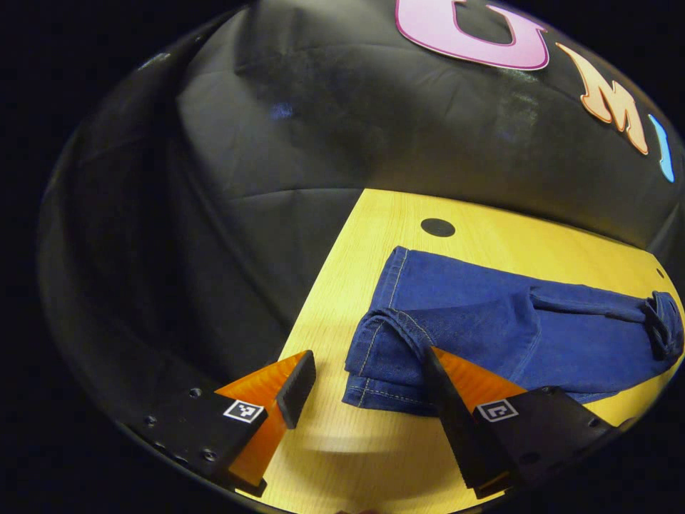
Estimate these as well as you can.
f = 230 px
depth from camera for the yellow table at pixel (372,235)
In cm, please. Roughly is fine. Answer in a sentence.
The camera sees the yellow table at pixel (372,235) at a depth of 33 cm.
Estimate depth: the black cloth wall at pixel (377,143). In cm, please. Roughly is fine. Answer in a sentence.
From the viewpoint of this photo, the black cloth wall at pixel (377,143) is 36 cm away.
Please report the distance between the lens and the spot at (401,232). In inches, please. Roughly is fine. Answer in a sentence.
The spot at (401,232) has a depth from the camera of 13 in.
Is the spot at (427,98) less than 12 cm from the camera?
No.
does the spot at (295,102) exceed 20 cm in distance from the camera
Yes.
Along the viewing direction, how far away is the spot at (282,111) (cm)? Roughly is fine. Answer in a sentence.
Relative to the camera, the spot at (282,111) sits at a depth of 34 cm.
